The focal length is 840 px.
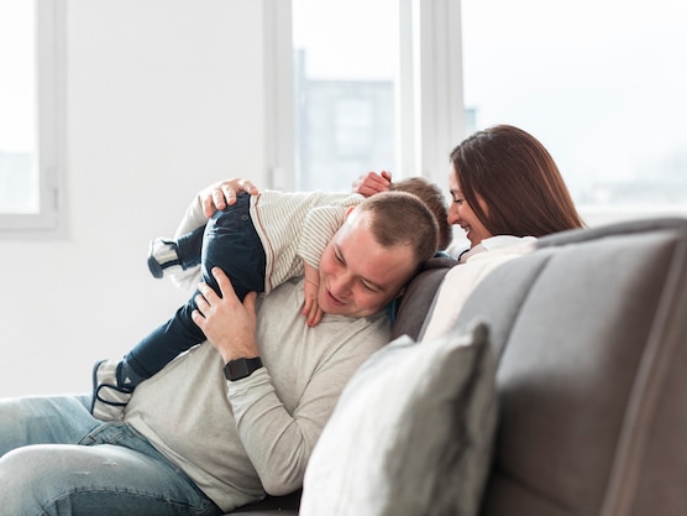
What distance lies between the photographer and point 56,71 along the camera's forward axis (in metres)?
3.09

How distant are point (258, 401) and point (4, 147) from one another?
211cm

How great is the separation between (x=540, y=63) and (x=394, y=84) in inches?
25.8

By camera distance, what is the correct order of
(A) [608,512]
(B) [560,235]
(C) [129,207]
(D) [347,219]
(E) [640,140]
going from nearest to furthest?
(A) [608,512] → (B) [560,235] → (D) [347,219] → (C) [129,207] → (E) [640,140]

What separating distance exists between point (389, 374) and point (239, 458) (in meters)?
0.76

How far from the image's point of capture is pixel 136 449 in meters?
1.70

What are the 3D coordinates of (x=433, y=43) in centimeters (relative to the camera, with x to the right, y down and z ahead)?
(37, -88, 345)

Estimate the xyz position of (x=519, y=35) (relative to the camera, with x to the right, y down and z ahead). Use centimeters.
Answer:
(76, -95, 361)

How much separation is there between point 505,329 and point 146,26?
2524mm

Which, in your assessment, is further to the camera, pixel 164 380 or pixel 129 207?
pixel 129 207

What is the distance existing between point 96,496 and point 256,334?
43cm

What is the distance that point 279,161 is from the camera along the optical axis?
3311 millimetres

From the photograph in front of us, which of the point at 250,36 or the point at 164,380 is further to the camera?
the point at 250,36

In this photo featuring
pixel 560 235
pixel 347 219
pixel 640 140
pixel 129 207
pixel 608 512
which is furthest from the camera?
pixel 640 140

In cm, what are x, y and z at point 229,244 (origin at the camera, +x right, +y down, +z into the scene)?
(-23, -3, 173)

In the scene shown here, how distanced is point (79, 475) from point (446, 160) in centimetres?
227

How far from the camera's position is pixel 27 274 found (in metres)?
3.08

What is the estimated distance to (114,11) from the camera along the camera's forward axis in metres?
3.13

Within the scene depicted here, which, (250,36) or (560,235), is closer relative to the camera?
(560,235)

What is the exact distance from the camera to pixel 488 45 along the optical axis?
3.56 meters

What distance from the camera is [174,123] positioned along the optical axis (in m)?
3.19

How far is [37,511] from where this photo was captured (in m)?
1.39

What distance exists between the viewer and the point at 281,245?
171 cm
